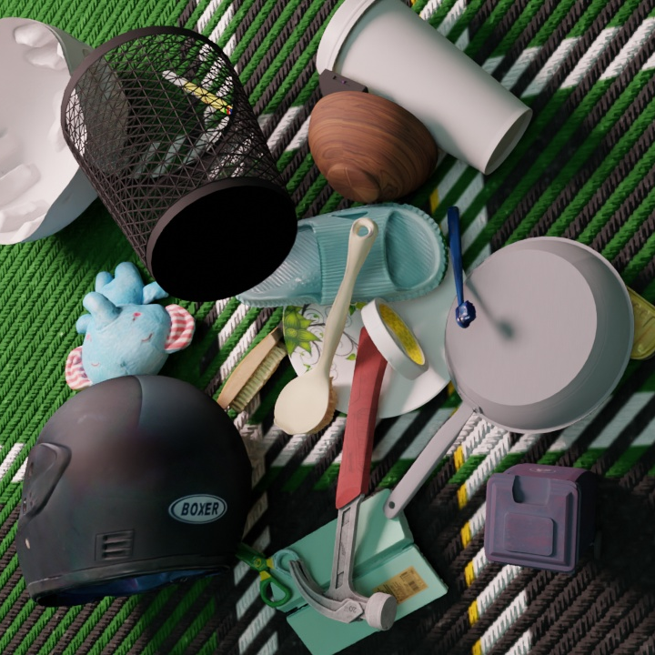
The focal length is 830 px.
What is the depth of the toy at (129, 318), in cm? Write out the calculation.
Edges: (75, 325), (195, 325)
True span across the view ≈ 15.2 cm
Apparent span = 195 − 75 = 120 px
Distance from the camera = focal length × true span ÷ apparent span = 830 × 15.2 ÷ 120 = 105.1 cm
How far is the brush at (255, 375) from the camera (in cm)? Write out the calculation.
Edges: (282, 329), (219, 405)
True span across the view ≈ 11.9 cm
Apparent span = √((282 − 219)² + (405 − 329)²) = 99 px
Distance from the camera = focal length × true span ÷ apparent span = 830 × 11.9 ÷ 99 = 99.8 cm
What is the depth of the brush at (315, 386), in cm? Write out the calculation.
Edges: (375, 222), (284, 433)
True span across the view ≈ 24.3 cm
Apparent span = √((375 − 284)² + (433 − 222)²) = 230 px
Distance from the camera = focal length × true span ÷ apparent span = 830 × 24.3 ÷ 230 = 87.7 cm
